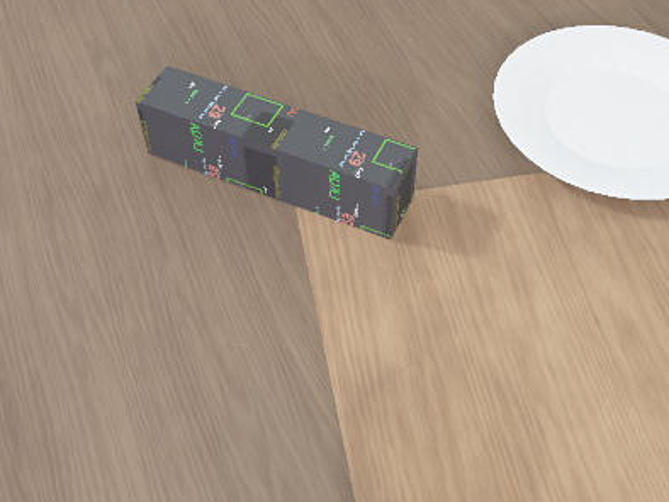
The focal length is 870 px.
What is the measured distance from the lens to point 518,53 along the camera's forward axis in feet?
2.013

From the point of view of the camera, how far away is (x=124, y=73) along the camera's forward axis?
0.627 meters

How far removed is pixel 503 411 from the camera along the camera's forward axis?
0.459 metres

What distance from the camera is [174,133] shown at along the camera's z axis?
546 mm

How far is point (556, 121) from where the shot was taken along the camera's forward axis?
1.926ft

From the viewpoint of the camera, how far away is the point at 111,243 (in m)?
0.532
